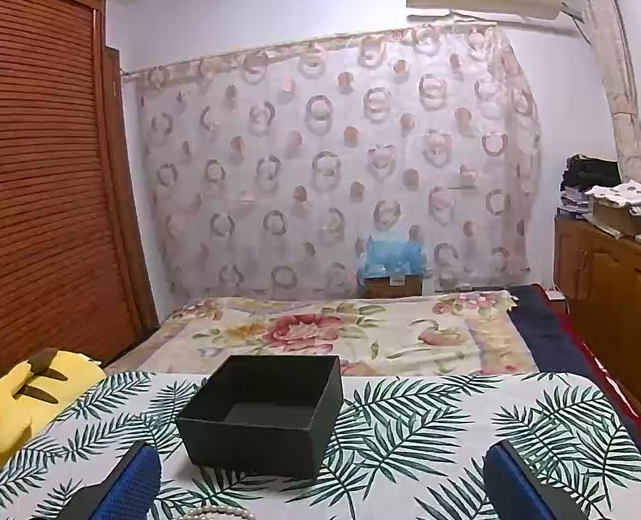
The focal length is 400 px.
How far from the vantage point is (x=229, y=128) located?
220.7 cm

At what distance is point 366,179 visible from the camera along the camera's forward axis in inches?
86.41

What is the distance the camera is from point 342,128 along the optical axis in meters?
2.145

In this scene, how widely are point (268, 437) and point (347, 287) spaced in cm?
203.8

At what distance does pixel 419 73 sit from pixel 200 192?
4.706 feet

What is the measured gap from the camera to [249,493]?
0.952 ft

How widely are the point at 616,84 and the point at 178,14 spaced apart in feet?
8.345

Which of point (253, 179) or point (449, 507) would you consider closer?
point (449, 507)

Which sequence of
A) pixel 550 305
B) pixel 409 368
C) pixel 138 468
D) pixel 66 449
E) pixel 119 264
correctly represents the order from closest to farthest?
1. pixel 138 468
2. pixel 66 449
3. pixel 409 368
4. pixel 550 305
5. pixel 119 264

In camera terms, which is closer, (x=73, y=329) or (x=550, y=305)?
(x=73, y=329)

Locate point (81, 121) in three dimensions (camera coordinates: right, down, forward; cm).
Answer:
(-83.5, -53.8, 118.4)

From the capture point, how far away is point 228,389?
419mm

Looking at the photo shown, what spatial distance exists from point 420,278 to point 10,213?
1.846 metres

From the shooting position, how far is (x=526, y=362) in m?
0.964

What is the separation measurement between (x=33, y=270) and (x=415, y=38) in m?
2.114

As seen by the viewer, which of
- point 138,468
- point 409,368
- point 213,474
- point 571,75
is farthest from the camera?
point 571,75

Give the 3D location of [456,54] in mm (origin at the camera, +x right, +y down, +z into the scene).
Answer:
(746, -1194, 1948)

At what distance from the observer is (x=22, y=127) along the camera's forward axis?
900 mm

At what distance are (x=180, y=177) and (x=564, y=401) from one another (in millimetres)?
2331

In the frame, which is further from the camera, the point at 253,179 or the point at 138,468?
the point at 253,179

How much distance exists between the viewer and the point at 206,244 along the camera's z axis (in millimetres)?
2371

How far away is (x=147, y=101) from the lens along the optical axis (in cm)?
221.0

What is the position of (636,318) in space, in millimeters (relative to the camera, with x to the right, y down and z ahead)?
(1282, 164, 1234)
